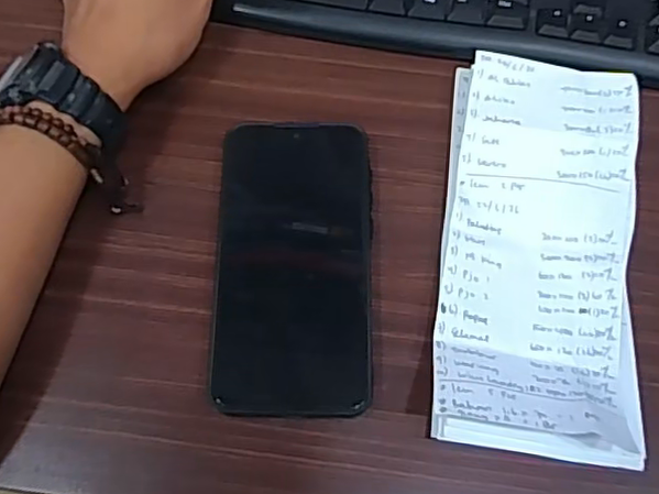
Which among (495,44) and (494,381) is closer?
(494,381)

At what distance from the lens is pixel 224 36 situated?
0.41 metres

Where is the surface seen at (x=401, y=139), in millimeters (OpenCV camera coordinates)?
(41, -62, 390)

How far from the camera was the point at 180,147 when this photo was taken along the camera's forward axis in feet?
1.26

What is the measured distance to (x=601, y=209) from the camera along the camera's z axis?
36.4cm

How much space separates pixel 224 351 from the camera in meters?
0.34

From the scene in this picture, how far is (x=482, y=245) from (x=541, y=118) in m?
0.08

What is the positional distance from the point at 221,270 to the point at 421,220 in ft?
0.37

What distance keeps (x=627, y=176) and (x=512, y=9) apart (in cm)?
12.3

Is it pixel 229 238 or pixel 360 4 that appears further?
pixel 360 4

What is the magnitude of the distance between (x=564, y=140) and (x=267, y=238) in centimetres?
16.9

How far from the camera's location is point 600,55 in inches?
15.71

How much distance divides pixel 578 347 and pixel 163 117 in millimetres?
261

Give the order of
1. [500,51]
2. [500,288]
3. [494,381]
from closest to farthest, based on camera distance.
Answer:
[494,381], [500,288], [500,51]

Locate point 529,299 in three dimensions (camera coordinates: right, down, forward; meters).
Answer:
(0.102, 0.027, 0.348)

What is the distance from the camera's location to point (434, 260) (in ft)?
1.20

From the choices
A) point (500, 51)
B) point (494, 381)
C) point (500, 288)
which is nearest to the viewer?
point (494, 381)

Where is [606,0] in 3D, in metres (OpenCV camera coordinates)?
(0.165, -0.147, 0.413)

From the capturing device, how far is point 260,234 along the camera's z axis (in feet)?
1.16

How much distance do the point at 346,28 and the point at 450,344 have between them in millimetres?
204

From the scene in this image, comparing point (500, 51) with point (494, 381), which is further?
point (500, 51)

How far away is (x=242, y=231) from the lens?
353 mm

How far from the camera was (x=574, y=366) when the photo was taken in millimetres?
333
